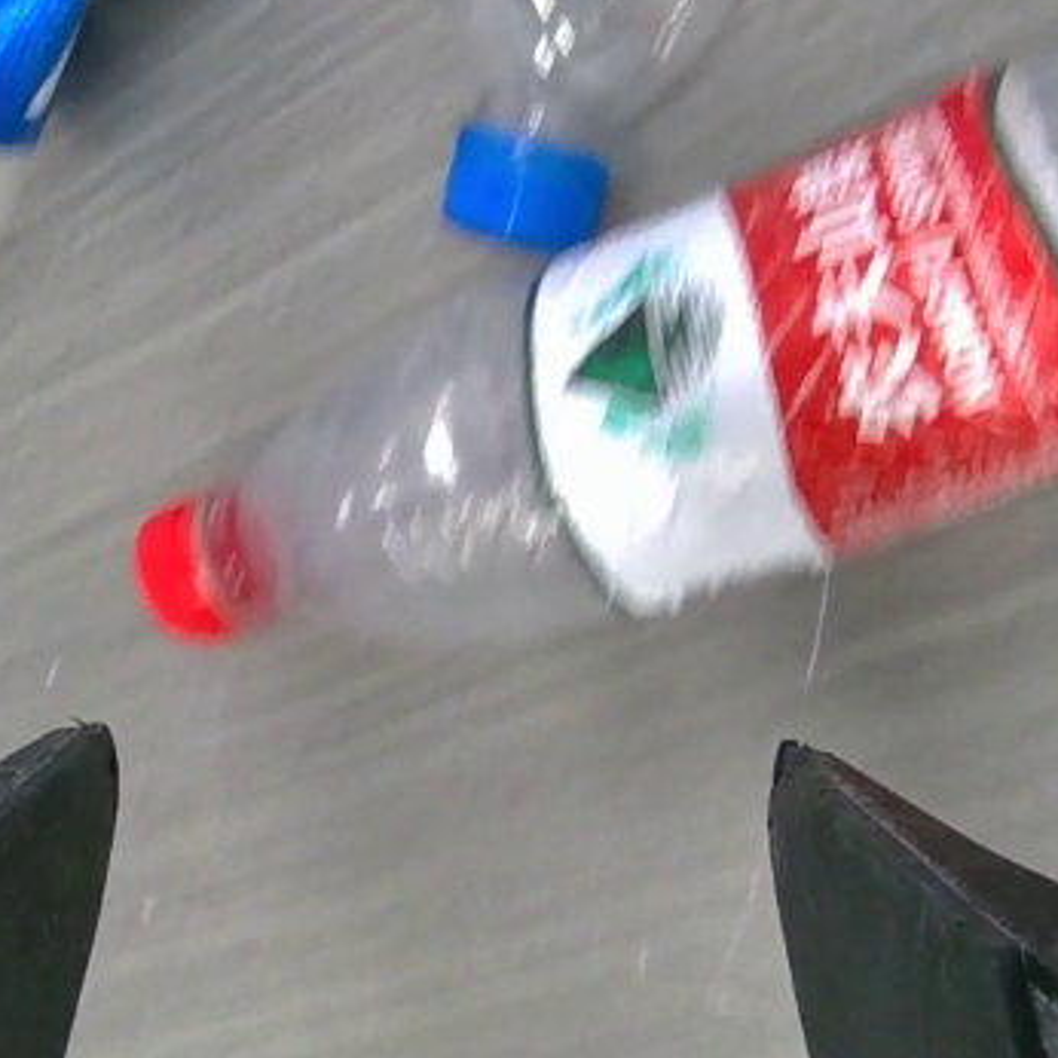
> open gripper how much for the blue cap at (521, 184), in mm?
About 19 millimeters across.
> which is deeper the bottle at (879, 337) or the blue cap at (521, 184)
The blue cap is further away.
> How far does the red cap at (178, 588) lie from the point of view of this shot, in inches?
About 11.0 inches.
